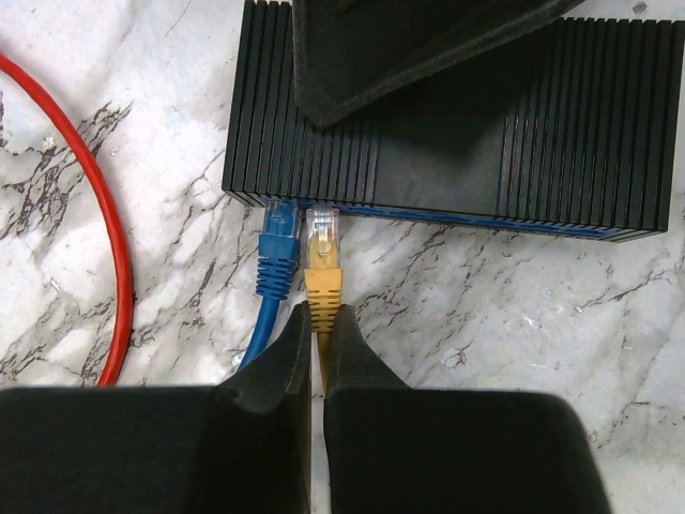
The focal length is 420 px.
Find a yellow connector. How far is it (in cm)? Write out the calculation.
Pixel: (322, 273)
Opposite edges: (307, 298), (340, 298)
Apparent size = 340 − 307 = 33 px
Real size ≈ 1.1 cm
Depth = focal length × real size / apparent size = 420 × 1.1 / 33 = 14.0 cm
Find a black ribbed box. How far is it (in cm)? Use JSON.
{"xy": [543, 134], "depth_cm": 13.1}
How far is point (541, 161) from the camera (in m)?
0.131
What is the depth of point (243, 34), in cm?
13.7
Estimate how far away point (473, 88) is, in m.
0.133
